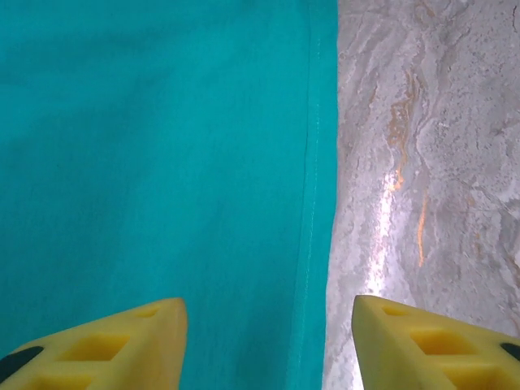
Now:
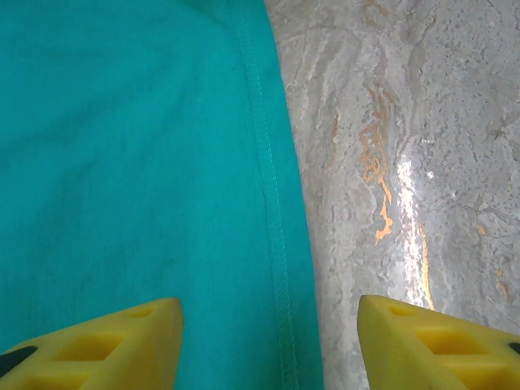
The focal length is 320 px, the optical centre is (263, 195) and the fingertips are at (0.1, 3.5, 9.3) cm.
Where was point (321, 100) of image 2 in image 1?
[365, 71]
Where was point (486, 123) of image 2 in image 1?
[491, 122]
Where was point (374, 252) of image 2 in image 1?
[385, 200]
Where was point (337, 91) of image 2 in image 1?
[380, 67]
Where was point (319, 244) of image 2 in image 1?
[342, 184]
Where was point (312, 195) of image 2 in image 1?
[344, 144]
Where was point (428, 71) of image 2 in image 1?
[455, 70]
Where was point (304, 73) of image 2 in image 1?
[356, 46]
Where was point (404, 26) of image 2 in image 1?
[444, 29]
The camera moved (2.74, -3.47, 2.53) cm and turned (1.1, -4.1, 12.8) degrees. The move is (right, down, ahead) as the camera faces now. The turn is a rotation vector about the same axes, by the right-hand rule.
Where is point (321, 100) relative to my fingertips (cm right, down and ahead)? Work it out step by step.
In image 1: (365, 71)
Lens distortion: small
Corrected for the turn = (365, 71) rotated by (-1.1, 4.1, -12.8) degrees = (360, 53)
Shift in y = 53 − 100 = -47 px
Pixels from centre = 53 − 195 = -142 px
Depth = (focal length × move down − pixels from centre × move ahead) ÷ shift = (320 × (-3.47) − (-142) × 2.53) ÷ (-47) = (-1110.4 − (-359.26)) ÷ (-47) = -751.14 ÷ (-47) = 16.0 cm
Right of the camera = (x − centre x) × depth ÷ focal length = (321 − 263) × 16.0 ÷ 320 = 2.9 cm
Down from the camera = (y − centre y) × depth ÷ focal length = (100 − 195) × 16.0 ÷ 320 = -4.8 cm
From the fingertips = (right, down, depth) − fingertips = (2.9, -4.8, 16.0) − (0.1, 3.5, 9.3) = (2.8, -8.3, 6.7) cm
Would closing now pinch that exact spot? no
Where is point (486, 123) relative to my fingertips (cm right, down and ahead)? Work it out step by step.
In image 1: (491, 122)
Lens distortion: small
Corrected for the turn = (491, 122) rotated by (-1.1, 4.1, -12.8) degrees = (503, 71)
Shift in y = 71 − 123 = -52 px
Pixels from centre = 71 − 195 = -124 px
Depth = (focal length × move down − pixels from centre × move ahead) ÷ shift = (320 × (-3.47) − (-124) × 2.53) ÷ (-52) = (-1110.4 − (-313.72)) ÷ (-52) = -796.68 ÷ (-52) = 15.3 cm
Right of the camera = (x − centre x) × depth ÷ focal length = (486 − 263) × 15.3 ÷ 320 = 10.7 cm
Down from the camera = (y − centre y) × depth ÷ focal length = (123 − 195) × 15.3 ÷ 320 = -3.4 cm
From the fingertips = (right, down, depth) − fingertips = (10.7, -3.4, 15.3) − (0.1, 3.5, 9.3) = (10.6, -6.9, 6.0) cm
Would closing now pinch that exact spot? no
